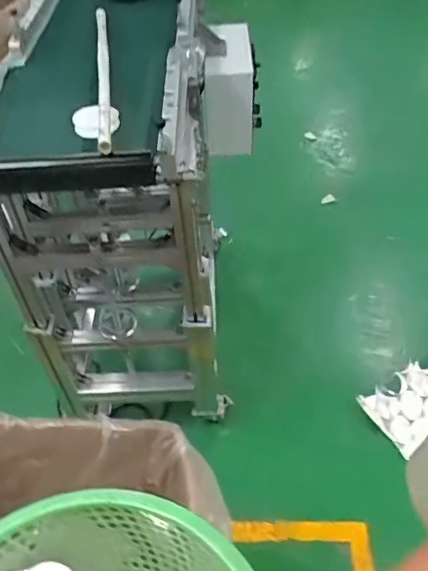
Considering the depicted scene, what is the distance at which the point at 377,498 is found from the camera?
1734 millimetres

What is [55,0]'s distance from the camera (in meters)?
1.499

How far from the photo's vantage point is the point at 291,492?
1.744 meters

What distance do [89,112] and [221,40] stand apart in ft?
1.884

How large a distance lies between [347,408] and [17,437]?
116.8 centimetres

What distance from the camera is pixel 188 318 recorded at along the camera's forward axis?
125.8 cm

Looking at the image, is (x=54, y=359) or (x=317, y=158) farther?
(x=317, y=158)

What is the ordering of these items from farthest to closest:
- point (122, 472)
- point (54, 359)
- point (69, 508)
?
point (54, 359) → point (122, 472) → point (69, 508)

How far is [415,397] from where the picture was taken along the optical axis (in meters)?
1.545

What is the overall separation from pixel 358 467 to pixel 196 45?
1.339 m

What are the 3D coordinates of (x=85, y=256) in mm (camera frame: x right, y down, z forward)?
(-271, -61, 1113)

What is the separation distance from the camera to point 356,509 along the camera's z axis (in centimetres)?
174.7

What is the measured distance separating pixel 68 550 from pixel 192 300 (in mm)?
652

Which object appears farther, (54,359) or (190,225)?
(54,359)

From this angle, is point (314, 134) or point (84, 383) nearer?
point (84, 383)

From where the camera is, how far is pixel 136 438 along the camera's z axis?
0.808m

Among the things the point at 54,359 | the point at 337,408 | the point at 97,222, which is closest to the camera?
the point at 97,222

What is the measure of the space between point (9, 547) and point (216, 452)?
1148 millimetres

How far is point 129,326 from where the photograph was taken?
1.303 meters

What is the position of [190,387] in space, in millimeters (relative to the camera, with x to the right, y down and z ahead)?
(-62, 275, 1421)

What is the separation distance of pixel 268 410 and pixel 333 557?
0.497m

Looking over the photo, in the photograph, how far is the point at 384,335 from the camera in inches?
72.82

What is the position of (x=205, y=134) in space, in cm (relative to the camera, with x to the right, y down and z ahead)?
(-2.6, -44.8, 160.1)
